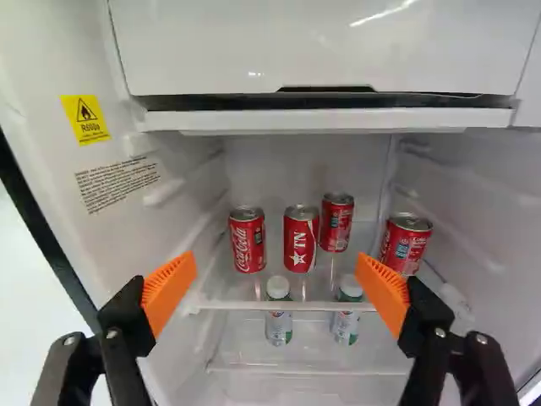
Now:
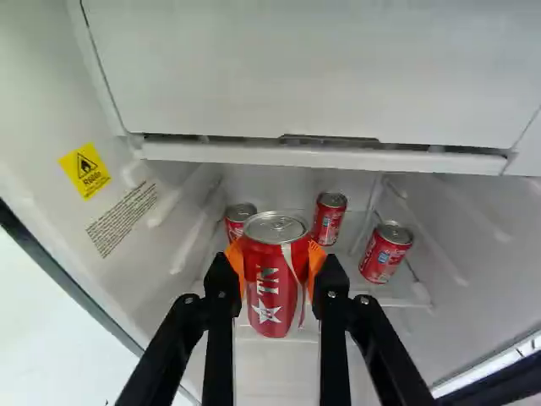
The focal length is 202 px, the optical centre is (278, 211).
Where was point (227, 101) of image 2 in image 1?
[225, 56]
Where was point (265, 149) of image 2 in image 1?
[263, 109]
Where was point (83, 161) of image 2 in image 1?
[83, 108]
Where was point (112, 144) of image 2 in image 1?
[116, 107]
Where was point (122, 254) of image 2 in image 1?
[111, 219]
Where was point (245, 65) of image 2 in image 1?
[241, 17]
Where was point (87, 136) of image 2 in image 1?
[92, 88]
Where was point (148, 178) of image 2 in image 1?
[149, 153]
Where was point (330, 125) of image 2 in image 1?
[325, 76]
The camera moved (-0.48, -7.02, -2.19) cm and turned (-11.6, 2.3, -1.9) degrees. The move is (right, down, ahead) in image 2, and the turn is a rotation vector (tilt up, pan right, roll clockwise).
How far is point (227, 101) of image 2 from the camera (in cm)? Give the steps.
Match in image 1: (225, 56)
Lens distortion: small
With the camera's turn undone = (225, 56) rotated by (11.6, -2.3, 1.9) degrees = (211, -27)
Parallax in y = -27 - 101 = -128 px
Pixels from centre = -27 - 211 = -238 px
Depth = (focal length * move down - pixels from centre * move ahead) / parallax = (202 * (-7.02) - (-238) * (-2.19)) / (-128) = (-1418.04 - 521.22) / (-128) = -1939.26 / (-128) = 15.2 cm
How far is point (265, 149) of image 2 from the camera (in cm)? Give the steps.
Match in image 1: (263, 109)
Lens distortion: small
With the camera's turn undone = (263, 109) rotated by (11.6, -2.3, 1.9) degrees = (257, 50)
Parallax in y = 50 - 149 = -99 px
Pixels from centre = 50 - 211 = -161 px
Depth = (focal length * move down - pixels from centre * move ahead) / parallax = (202 * (-7.02) - (-161) * (-2.19)) / (-99) = (-1418.04 - 352.59) / (-99) = -1770.63 / (-99) = 17.9 cm
